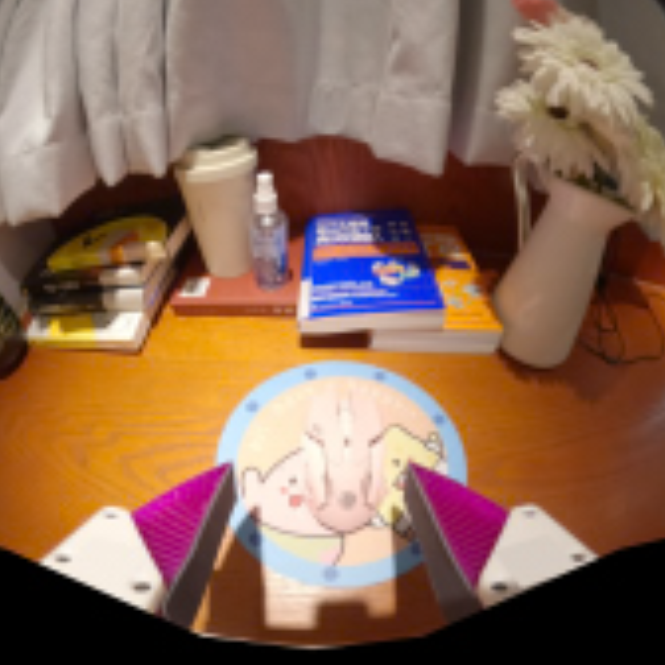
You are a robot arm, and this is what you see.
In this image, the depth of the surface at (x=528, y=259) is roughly 428 mm.
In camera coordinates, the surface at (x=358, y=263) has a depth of 514 mm.
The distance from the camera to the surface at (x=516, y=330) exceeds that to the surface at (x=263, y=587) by 189 mm.
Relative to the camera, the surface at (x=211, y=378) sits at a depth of 448 mm.
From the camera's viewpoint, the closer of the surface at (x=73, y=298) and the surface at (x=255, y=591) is the surface at (x=255, y=591).
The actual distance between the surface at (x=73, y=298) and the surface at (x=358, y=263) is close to 477 mm.
